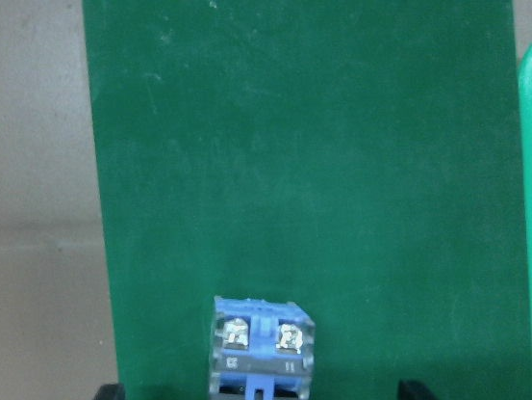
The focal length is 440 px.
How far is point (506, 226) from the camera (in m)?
0.155
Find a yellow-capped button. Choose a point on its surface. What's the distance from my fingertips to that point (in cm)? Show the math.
Where the fingertips would meet: pixel (260, 395), depth ≈ 16.0 cm
Yellow-capped button: pixel (262, 371), depth ≈ 13.8 cm
Forward = object depth - fingertip depth = 13.8 - 16.0 = -2.2 cm
Right of the fingertips ≈ -0.1 cm
Down from the fingertips ≈ -1.6 cm
Total distance = √(forward² + right² + down²) = √((-2.2)² + (-0.1)² + (-1.6)²) = 2.7 cm
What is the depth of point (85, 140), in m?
0.228
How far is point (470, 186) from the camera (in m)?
0.154
